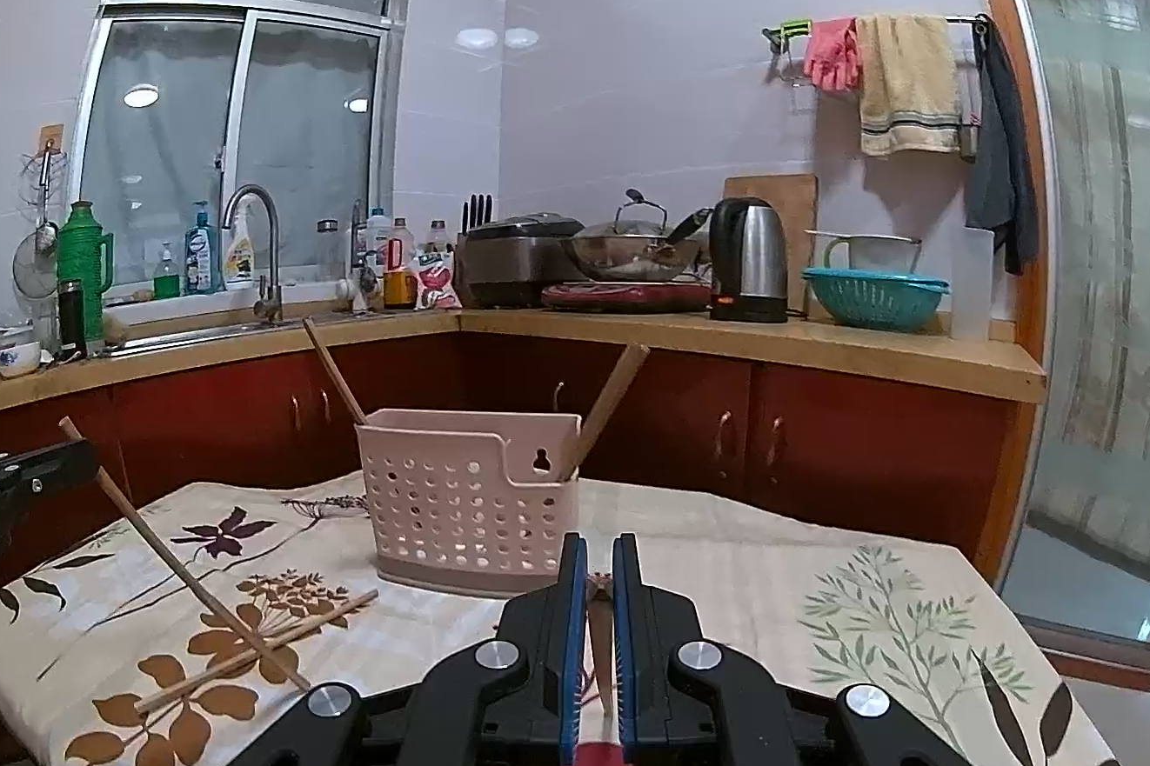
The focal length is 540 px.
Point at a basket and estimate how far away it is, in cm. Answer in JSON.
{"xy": [471, 510], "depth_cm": 41.9}
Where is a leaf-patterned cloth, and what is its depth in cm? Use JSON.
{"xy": [945, 640], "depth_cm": 34.2}
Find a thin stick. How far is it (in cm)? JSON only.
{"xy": [230, 668], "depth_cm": 29.9}
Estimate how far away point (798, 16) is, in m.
1.037
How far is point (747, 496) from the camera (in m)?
0.803
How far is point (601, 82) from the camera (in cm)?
148.9
